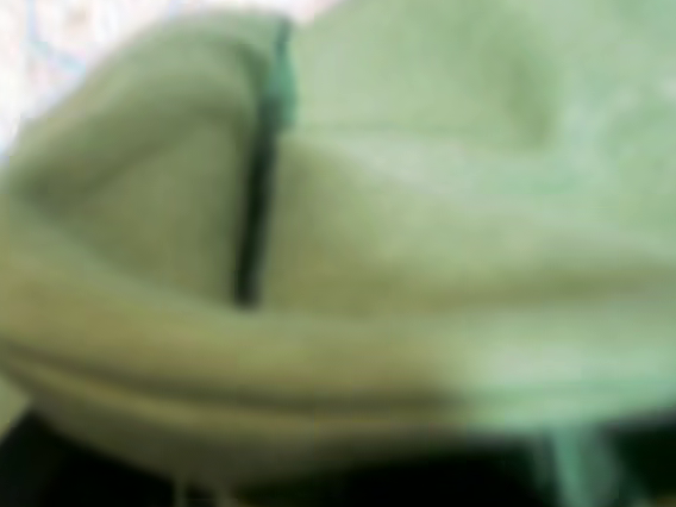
<question>Checking: how far is the spot at pixel [1, 112] from my camera right now? No need to be exact. Say it as you would aloud.</question>
<answer>Two hundred fifty-five millimetres</answer>
<question>For this photo, is the spot at pixel [637, 459] or the spot at pixel [27, 116] closer to the camera?</question>
<answer>The spot at pixel [637, 459]</answer>
<question>How far is the spot at pixel [1, 112] to the spot at pixel [139, 12]? No need to be exact. Say it as you would aloud.</question>
<answer>Seventy millimetres</answer>
<question>Give an estimate of the distance between the spot at pixel [637, 459] and the spot at pixel [27, 116]. No need to be exact. Say it as you would aloud.</question>
<answer>Two hundred thirty-six millimetres</answer>
